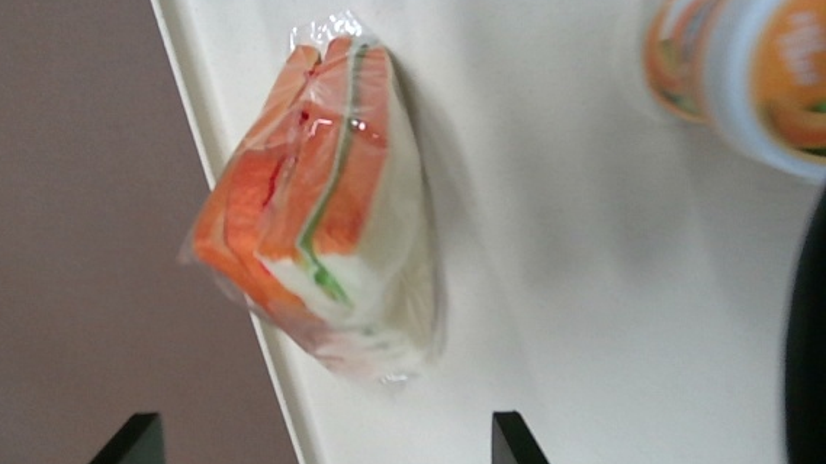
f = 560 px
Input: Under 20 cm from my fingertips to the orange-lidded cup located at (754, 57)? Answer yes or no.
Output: yes
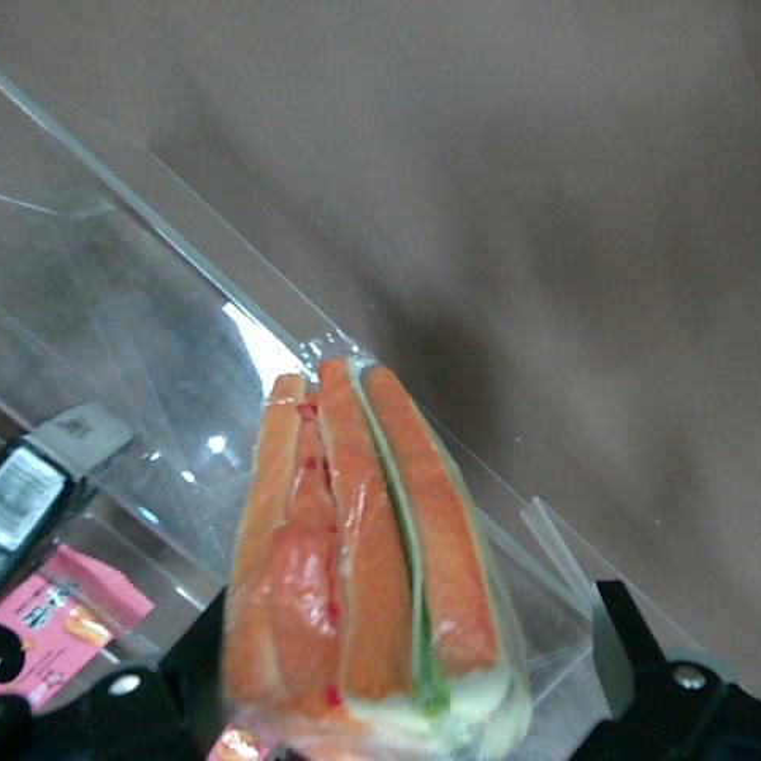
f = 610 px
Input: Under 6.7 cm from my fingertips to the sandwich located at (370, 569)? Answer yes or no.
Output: yes
